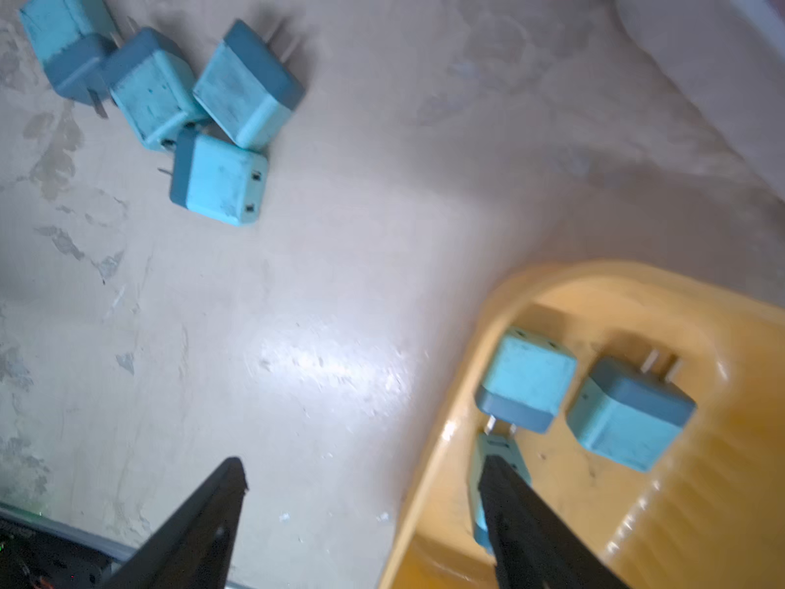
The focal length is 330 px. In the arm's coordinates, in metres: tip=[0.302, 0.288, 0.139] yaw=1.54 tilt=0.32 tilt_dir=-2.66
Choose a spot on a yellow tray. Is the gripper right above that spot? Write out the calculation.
Yellow tray: pixel (730, 518)
Going straight down, the gripper lands at: (396, 338)
Gap right in the image ≈ 0.184 m
Gap up in the image ≈ -0.075 m
Image right, in the arm's axes = (cos(yaw), sin(yaw)) = (cos(1.54), sin(1.54)) = (0.031, 1.000)
Image up, in the arm's axes = (-sin(yaw), cos(yaw)) = (-1.000, 0.031)
Move = gap right × image right + gap up × image up = 0.184 × (0.031, 1.000) + (-0.075) × (-1.000, 0.031) = (0.081, 0.182) m
Target = tip + move = (0.302, 0.288) + (0.081, 0.182) = (0.383, 0.470) m
Distance to move = √(0.081² + 0.182²) = 0.199 m
Lined up (within 0.02 m)? 0.199 ≥ 0.02, so no
